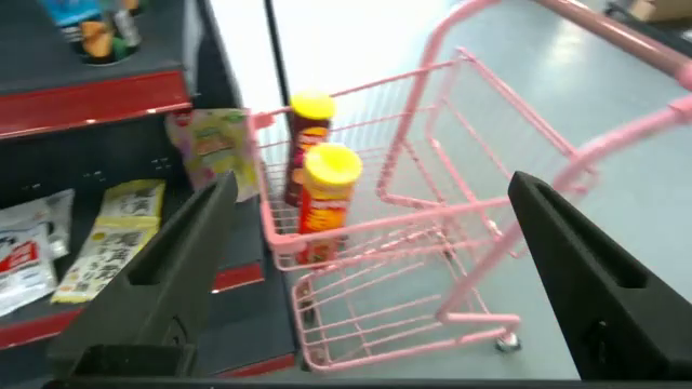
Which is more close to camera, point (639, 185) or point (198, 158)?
point (198, 158)
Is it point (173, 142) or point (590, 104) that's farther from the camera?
point (590, 104)
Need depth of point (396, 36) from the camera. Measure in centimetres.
234.9 centimeters
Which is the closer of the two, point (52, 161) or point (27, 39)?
point (27, 39)
